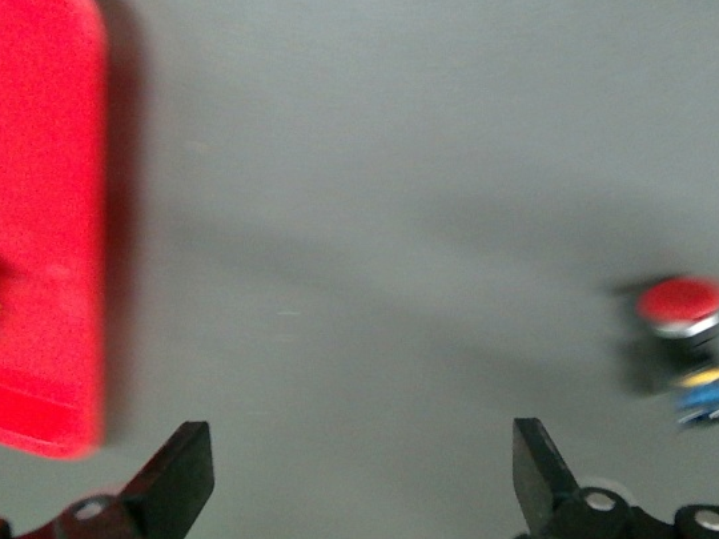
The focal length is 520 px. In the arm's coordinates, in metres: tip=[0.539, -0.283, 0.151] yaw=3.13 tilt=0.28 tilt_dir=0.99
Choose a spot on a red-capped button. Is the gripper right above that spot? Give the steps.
Red-capped button: at (681, 298)
Spot straight below the gripper: (419, 278)
Gap right in the image ≈ 0.141 m
Gap up in the image ≈ 0.003 m
Image right, in the arm's axes = (cos(yaw), sin(yaw)) = (cos(3.13), sin(3.13)) = (-1.000, 0.012)
Image up, in the arm's axes = (-sin(yaw), cos(yaw)) = (-0.012, -1.000)
Move = gap right · image right + gap up · image up = 0.141 · (-1.000, 0.012) + 0.003 · (-0.012, -1.000) = (-0.141, -0.001) m
New position = tip + move = (0.539, -0.283) + (-0.141, -0.001) = (0.398, -0.284) m
Length of the move = √((-0.141)² + (-0.001)²) = 0.141 m
Lined up (within 0.02 m)? 0.141 ≥ 0.02, so no
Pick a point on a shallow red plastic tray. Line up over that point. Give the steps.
Shallow red plastic tray: at (36, 36)
Spot straight below the gripper: (419, 278)
Gap right in the image ≈ -0.221 m
Gap up in the image ≈ 0.143 m
Image right, in the arm's axes = (cos(yaw), sin(yaw)) = (cos(3.13), sin(3.13)) = (-1.000, 0.012)
Image up, in the arm's axes = (-sin(yaw), cos(yaw)) = (-0.012, -1.000)
Move = gap right · image right + gap up · image up = -0.221 · (-1.000, 0.012) + 0.143 · (-0.012, -1.000) = (0.219, -0.146) m
New position = tip + move = (0.539, -0.283) + (0.219, -0.146) = (0.758, -0.429) m
Length of the move = √(0.219² + (-0.146)²) = 0.263 m
Lined up before moving (within 0.02 m)? 0.263 ≥ 0.02, so no
